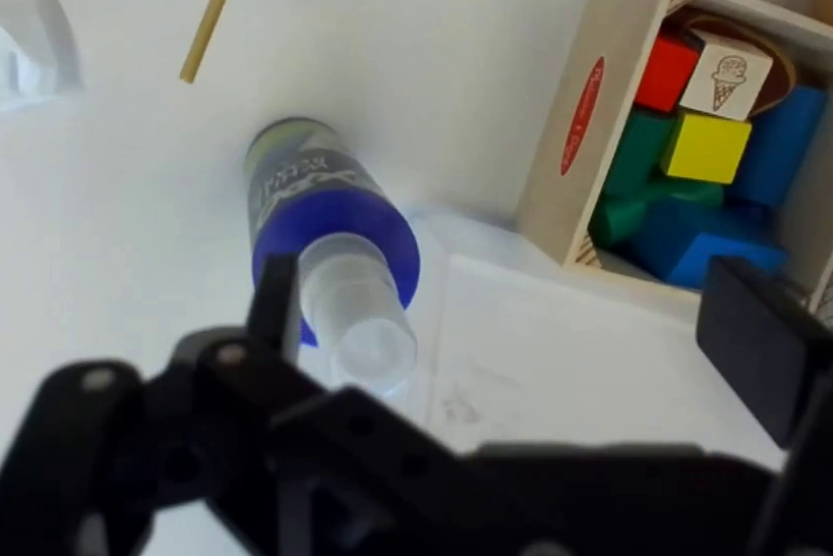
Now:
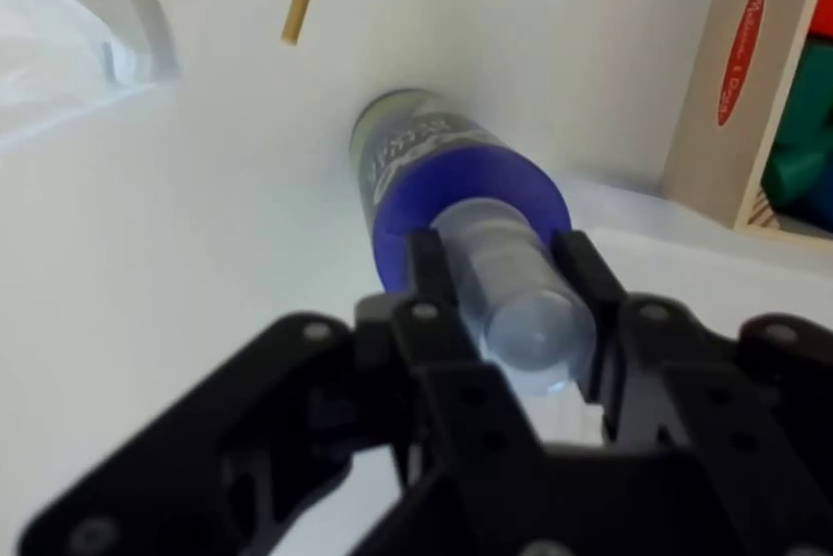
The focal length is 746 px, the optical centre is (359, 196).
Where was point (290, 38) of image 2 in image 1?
[187, 77]
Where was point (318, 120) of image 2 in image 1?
[212, 141]
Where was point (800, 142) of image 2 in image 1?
[627, 193]
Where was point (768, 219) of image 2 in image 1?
[592, 259]
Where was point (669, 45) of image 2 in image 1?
[527, 100]
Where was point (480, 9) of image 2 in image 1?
[366, 54]
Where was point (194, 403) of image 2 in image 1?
on the gripper
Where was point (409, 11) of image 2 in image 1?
[302, 50]
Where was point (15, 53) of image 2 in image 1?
out of view
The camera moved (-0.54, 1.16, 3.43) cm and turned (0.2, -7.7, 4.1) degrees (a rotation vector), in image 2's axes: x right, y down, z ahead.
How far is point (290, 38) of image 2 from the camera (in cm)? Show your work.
Match in image 1: (187, 77)
Lens distortion: small
Without the rotation = (187, 77) rotated by (-0.2, 7.7, -4.1) degrees = (282, 91)
Shift in y = 91 − 38 = 53 px
Pixels from centre = 91 − 196 = -105 px
Depth = (focal length × move down − pixels from centre × move ahead) / shift = (746 × 1.16 − (-105) × 3.43) / 53 = (865.36 − (-360.15)) / 53 = 1225.51 / 53 = 23.1 cm
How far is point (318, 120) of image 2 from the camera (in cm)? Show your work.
Match in image 1: (212, 141)
Lens distortion: small
Without the rotation = (212, 141) rotated by (-0.2, 7.7, -4.1) degrees = (311, 151)
Shift in y = 151 − 120 = 31 px
Pixels from centre = 151 − 196 = -45 px
Depth = (focal length × move down − pixels from centre × move ahead) / shift = (746 × 1.16 − (-45) × 3.43) / 31 = (865.36 − (-154.35)) / 31 = 1019.71 / 31 = 32.9 cm
